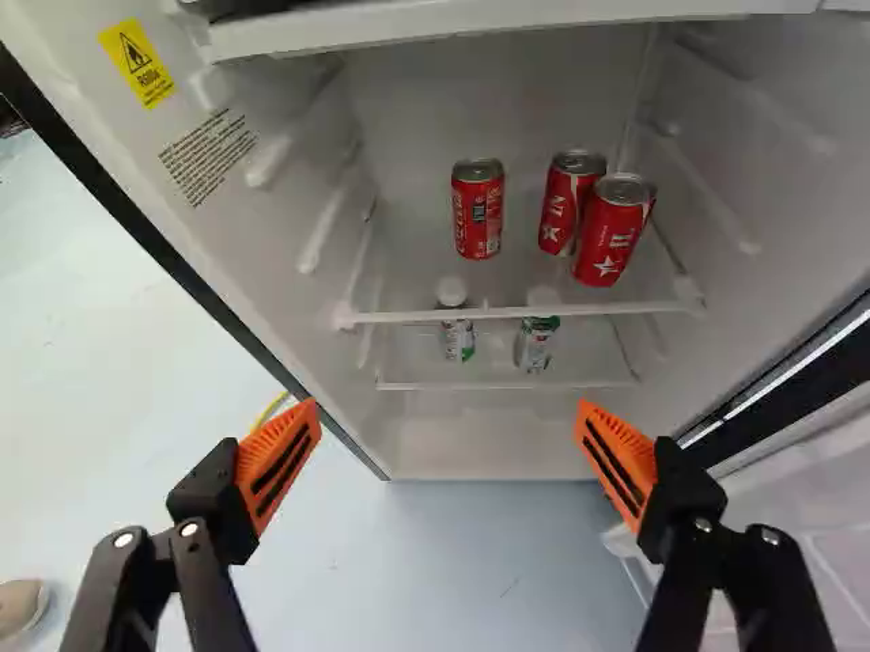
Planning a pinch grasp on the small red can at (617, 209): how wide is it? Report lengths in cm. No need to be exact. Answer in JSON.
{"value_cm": 5}

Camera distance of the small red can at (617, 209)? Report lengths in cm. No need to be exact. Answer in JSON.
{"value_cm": 29}

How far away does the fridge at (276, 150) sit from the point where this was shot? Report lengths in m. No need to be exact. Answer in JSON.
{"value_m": 0.25}

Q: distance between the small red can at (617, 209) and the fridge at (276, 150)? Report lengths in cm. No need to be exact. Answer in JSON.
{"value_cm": 29}

